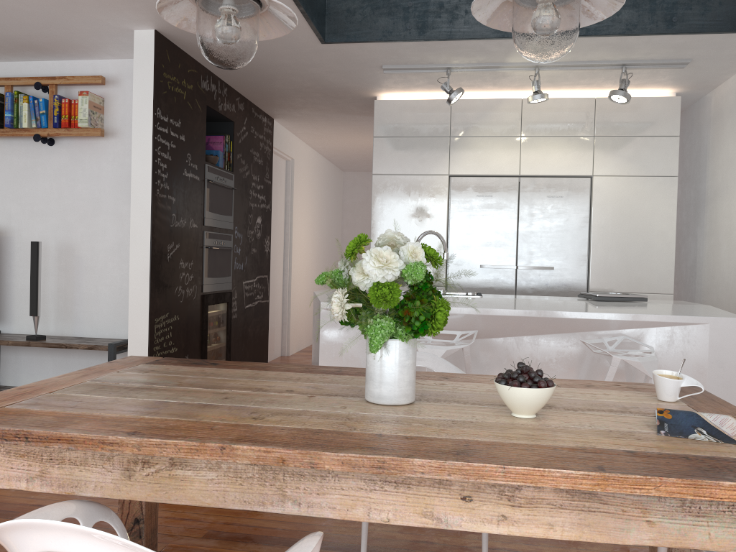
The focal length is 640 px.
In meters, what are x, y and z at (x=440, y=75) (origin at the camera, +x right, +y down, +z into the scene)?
(0.54, -1.50, 4.76)

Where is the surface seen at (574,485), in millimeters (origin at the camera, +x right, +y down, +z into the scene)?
(365, 370, 1126)

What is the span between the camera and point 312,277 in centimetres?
823

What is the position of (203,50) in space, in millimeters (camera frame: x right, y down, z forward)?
(-436, -596, 1686)

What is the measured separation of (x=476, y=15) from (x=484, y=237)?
3.60 metres

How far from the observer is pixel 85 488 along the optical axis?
1.33 m

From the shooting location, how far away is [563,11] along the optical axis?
1.51 meters

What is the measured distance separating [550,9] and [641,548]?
2.07 meters

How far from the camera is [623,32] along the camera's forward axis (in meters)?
3.82

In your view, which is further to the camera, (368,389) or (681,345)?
(681,345)

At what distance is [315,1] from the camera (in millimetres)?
3835

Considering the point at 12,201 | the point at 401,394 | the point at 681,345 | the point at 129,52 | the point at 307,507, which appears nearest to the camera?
the point at 307,507

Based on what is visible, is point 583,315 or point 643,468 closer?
point 643,468

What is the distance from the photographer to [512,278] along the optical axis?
515cm

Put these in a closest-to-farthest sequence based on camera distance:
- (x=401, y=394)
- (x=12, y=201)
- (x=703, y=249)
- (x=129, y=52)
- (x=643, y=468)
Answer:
(x=643, y=468)
(x=401, y=394)
(x=129, y=52)
(x=12, y=201)
(x=703, y=249)

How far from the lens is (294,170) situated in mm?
7233

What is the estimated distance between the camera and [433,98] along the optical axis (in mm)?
5356

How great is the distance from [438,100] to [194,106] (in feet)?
6.38

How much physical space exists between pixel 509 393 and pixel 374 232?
3.89 metres

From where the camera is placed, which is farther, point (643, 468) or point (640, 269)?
point (640, 269)

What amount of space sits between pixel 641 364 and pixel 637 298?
3.21 ft

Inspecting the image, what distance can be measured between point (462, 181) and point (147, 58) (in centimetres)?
254

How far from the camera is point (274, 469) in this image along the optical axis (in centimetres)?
127
